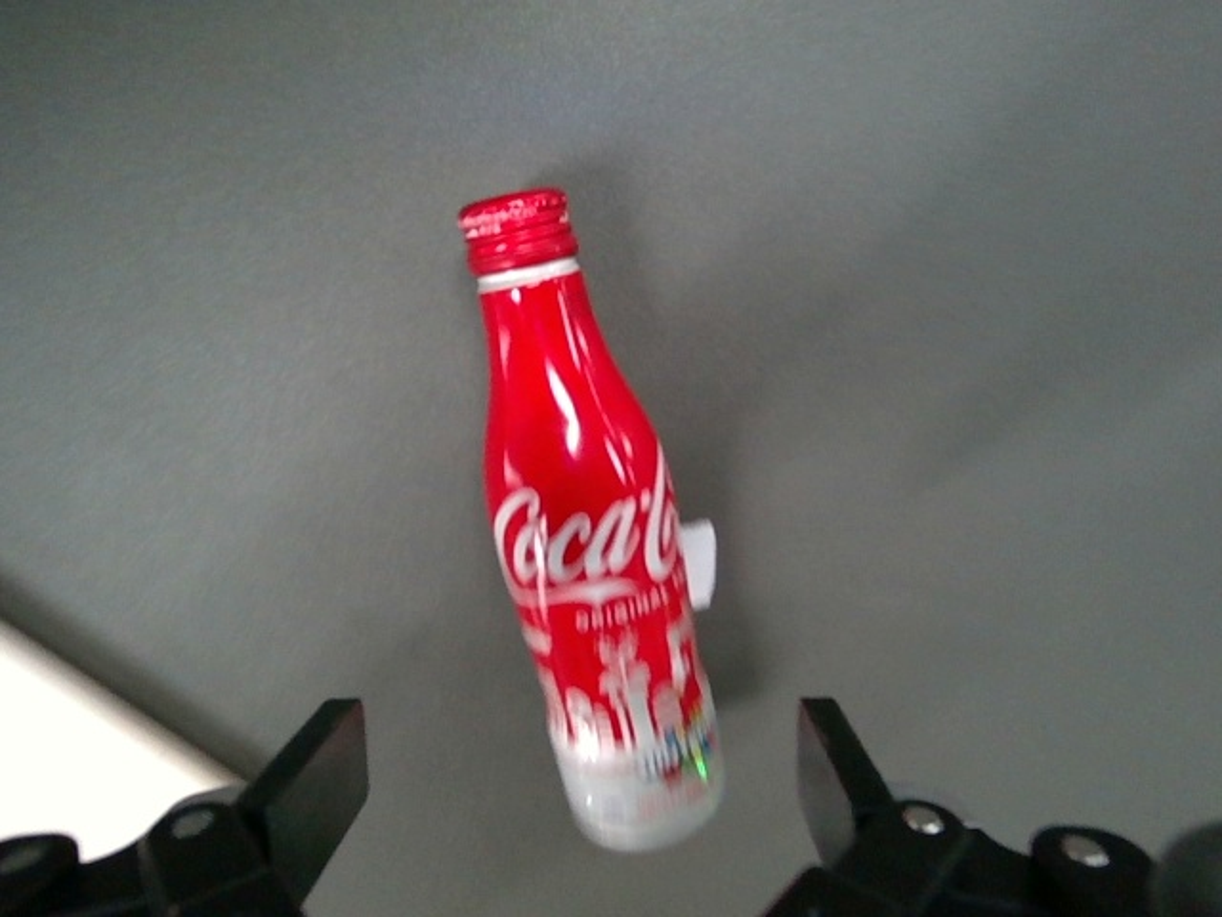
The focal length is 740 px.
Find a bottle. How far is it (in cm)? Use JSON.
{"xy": [583, 533], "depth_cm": 17.8}
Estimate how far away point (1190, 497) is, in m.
0.234
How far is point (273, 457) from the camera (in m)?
0.223
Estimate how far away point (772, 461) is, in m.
0.226
